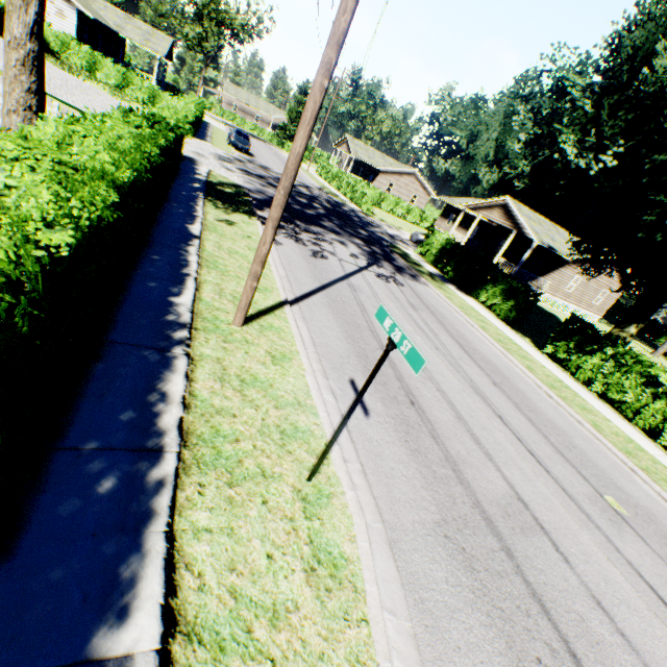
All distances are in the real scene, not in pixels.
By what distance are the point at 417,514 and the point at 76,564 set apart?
146 inches

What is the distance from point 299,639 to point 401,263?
18211 mm

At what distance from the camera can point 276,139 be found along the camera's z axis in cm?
6488

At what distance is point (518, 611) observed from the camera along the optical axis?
3896 mm

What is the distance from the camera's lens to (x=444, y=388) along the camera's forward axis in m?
7.99

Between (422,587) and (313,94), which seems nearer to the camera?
(422,587)

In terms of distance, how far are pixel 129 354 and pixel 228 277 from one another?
12.0 feet

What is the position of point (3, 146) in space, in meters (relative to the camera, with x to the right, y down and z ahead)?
(-3.58, -2.03, 3.62)

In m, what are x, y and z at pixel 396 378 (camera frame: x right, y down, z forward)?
(1.40, 1.00, 7.39)

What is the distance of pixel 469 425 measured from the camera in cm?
701

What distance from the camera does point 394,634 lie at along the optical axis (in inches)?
124

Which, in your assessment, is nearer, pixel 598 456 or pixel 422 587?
pixel 422 587

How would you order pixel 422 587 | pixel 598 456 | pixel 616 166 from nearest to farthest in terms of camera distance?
pixel 422 587 → pixel 598 456 → pixel 616 166

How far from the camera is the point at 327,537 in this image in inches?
141

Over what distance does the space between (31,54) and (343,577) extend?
1103 centimetres

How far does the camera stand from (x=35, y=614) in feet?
7.42

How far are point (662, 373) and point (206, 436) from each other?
14591 millimetres

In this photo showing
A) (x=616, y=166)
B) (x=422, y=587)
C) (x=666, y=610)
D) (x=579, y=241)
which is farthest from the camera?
(x=579, y=241)

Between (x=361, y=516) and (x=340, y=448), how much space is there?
1086mm

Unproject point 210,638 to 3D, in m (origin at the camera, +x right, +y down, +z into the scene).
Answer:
(-0.94, 2.31, 2.53)

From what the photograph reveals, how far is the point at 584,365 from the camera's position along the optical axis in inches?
523

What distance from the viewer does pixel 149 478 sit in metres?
3.31

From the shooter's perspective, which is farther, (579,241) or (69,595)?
(579,241)
